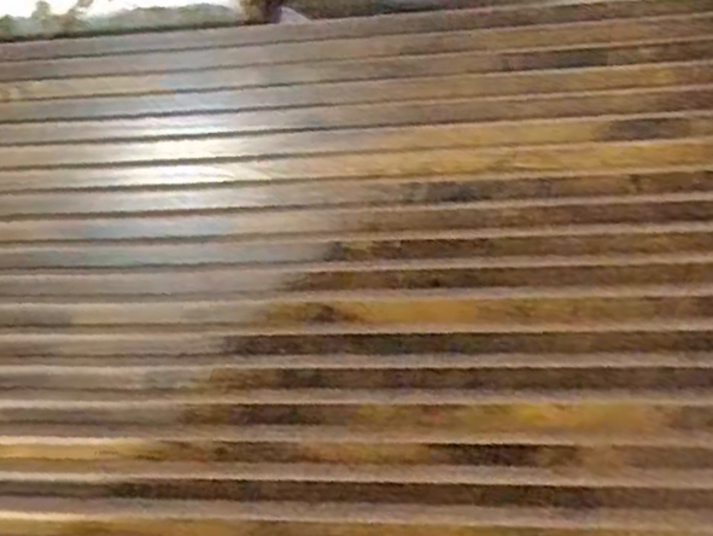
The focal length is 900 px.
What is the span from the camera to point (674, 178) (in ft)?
1.775

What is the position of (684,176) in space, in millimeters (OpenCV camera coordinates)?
(191, -54, 541)

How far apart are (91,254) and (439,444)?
233mm

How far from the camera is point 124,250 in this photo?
1.774ft

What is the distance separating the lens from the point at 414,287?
513mm

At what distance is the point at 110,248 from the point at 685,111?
361mm

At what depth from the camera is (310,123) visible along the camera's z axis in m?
0.613

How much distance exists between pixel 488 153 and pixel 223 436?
0.789 ft

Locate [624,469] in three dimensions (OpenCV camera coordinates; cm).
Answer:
(12.6, 9.4, 45.0)

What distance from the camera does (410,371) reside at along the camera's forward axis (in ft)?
1.609

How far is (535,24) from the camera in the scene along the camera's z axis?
62.5cm

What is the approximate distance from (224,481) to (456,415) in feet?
0.397

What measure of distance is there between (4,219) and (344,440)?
10.03 inches

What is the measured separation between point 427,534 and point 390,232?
0.575ft

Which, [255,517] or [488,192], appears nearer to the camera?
[255,517]

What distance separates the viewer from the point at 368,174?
1.884 ft

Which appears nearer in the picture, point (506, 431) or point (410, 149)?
point (506, 431)

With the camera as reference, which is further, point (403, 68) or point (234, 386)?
point (403, 68)

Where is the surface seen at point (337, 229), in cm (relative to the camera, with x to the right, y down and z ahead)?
(-1.2, -2.3, 55.0)

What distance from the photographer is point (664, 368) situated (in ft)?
1.558

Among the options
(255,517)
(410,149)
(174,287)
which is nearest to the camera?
(255,517)

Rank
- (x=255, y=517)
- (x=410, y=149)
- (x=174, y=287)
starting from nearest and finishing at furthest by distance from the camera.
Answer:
1. (x=255, y=517)
2. (x=174, y=287)
3. (x=410, y=149)

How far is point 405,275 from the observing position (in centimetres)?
51.9
